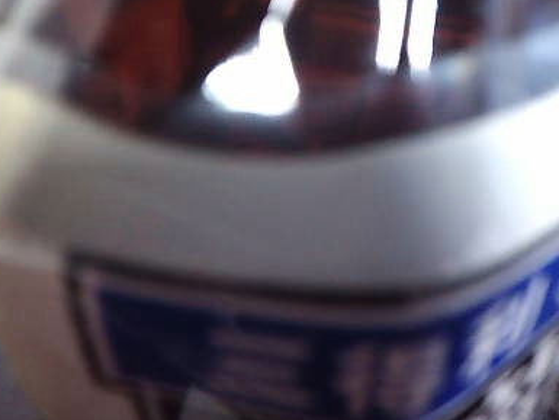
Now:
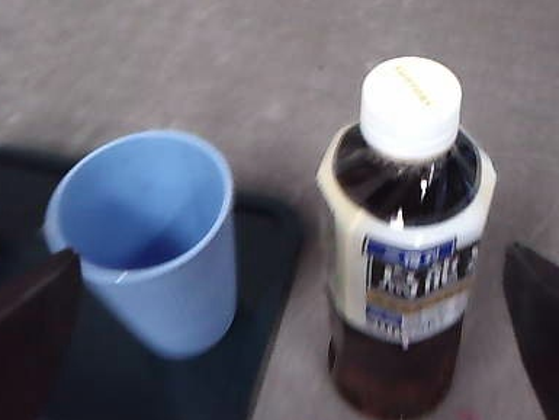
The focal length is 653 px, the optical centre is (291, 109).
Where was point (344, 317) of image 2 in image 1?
out of view
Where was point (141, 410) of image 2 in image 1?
out of view
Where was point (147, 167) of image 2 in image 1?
out of view
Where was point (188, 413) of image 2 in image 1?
out of view
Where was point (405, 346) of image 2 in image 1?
out of view
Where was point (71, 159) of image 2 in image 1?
out of view
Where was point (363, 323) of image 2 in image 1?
out of view
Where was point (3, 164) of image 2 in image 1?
out of view
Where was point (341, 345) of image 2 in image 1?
out of view
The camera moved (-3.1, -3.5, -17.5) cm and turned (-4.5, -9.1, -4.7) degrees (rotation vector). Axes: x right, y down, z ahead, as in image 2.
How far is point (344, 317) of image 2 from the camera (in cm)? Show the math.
Same point in image 1: out of view, so can't triangulate
Depth ≈ 26.2 cm
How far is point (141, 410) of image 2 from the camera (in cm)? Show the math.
Same point in image 1: out of view, so can't triangulate
Depth ≈ 33.5 cm
